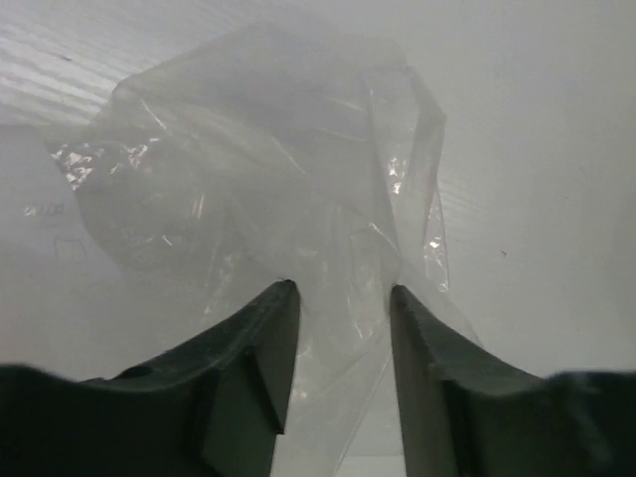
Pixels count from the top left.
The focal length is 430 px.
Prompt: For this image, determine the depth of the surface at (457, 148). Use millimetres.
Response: 272

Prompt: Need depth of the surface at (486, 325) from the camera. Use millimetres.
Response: 312

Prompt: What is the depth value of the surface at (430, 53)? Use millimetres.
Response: 252

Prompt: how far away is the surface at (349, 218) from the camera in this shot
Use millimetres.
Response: 247

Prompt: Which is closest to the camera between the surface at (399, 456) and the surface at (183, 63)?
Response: surface at (183, 63)

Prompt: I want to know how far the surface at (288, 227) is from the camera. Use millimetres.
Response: 236

